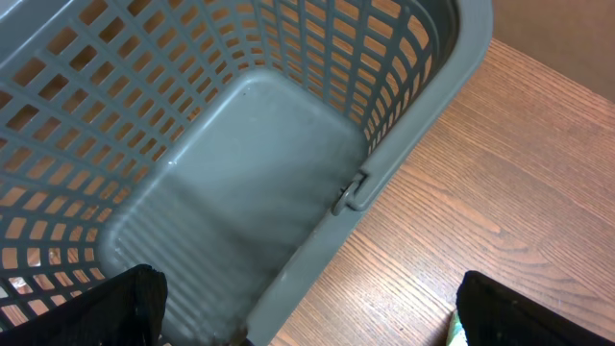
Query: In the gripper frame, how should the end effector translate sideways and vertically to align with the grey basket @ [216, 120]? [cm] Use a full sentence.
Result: Aligning the claw with the grey basket @ [216, 120] in gripper coordinates takes 13.4 cm left and 5.8 cm down.
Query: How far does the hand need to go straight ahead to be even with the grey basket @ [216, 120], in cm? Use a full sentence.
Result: In the pointing direction, the distance still to close between the jaws and the grey basket @ [216, 120] is 37.2 cm.
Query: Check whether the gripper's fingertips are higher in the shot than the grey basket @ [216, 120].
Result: No.
